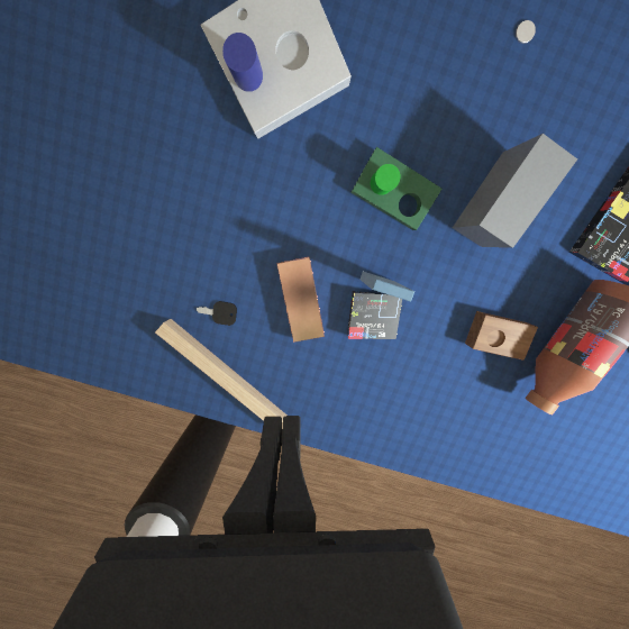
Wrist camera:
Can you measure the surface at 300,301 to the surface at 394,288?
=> 11 cm
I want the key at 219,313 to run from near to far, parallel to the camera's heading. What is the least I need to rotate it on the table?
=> 79 deg
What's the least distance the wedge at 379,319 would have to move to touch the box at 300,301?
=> 3 cm
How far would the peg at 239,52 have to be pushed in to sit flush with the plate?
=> 3 cm
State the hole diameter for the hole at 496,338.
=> 2 cm
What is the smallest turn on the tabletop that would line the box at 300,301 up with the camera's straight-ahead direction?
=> 10 deg
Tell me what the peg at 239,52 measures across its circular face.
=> 3 cm
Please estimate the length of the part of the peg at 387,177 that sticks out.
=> 3 cm
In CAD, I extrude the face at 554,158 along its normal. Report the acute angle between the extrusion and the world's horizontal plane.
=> 90 deg
